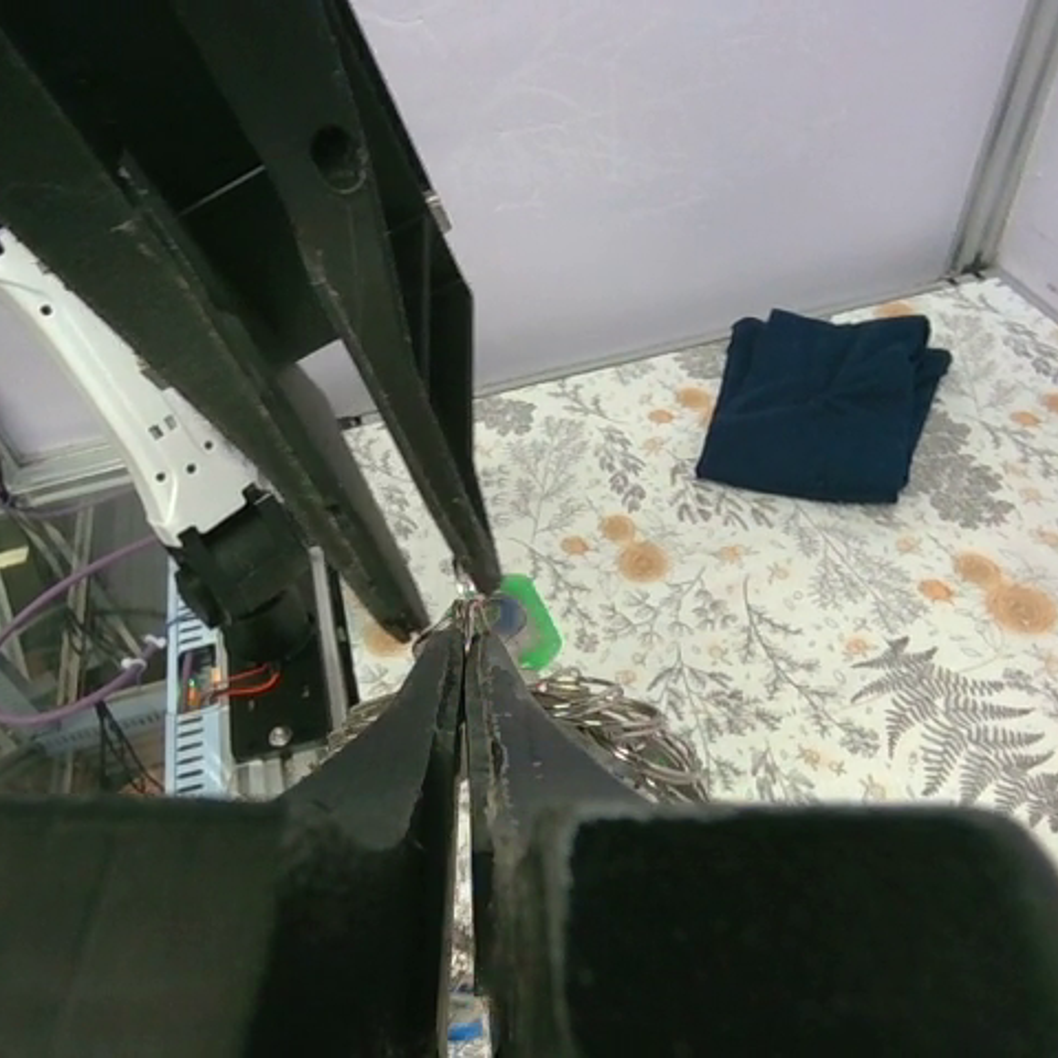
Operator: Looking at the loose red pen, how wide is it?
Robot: I can't tell, because I don't see any loose red pen.
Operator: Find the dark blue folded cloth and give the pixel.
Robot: x=825, y=400
